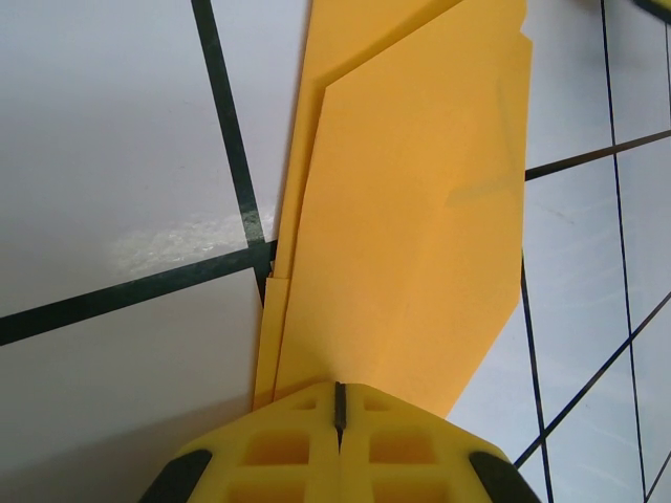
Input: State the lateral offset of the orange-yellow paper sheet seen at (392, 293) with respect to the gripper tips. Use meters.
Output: right: 0.014 m
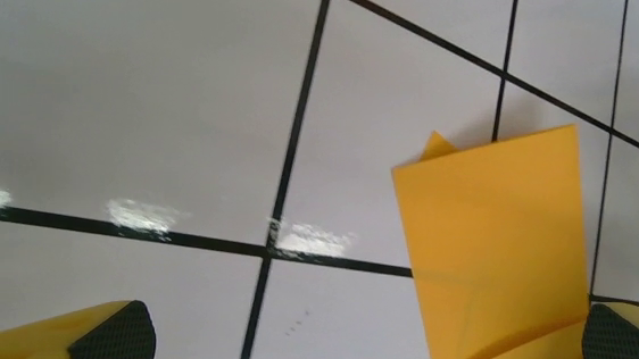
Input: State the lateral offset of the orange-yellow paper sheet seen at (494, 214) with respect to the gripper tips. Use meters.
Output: right: 0.061 m
